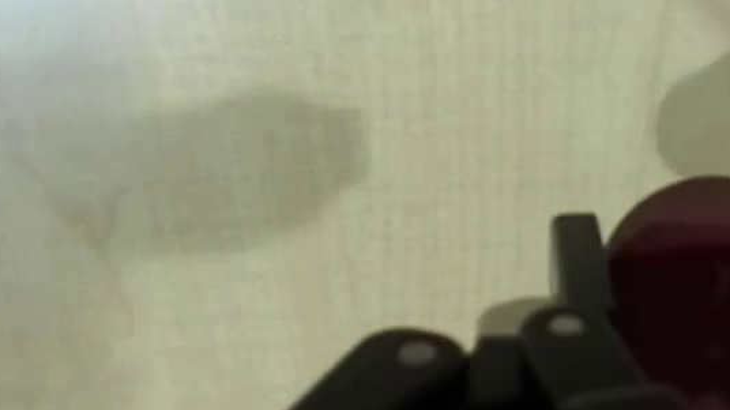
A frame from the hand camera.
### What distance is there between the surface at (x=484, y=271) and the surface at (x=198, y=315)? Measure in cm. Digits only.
9.1

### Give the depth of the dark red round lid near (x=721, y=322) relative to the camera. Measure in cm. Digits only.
15.6

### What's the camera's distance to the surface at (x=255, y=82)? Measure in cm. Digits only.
30.2

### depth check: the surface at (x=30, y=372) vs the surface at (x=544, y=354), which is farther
surface at (x=30, y=372)

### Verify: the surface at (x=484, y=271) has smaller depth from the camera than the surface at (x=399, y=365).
No

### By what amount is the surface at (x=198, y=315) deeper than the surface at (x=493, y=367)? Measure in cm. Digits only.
20.3

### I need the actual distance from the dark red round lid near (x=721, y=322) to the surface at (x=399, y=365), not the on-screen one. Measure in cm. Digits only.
6.6

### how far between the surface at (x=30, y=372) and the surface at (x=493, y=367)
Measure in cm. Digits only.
24.8

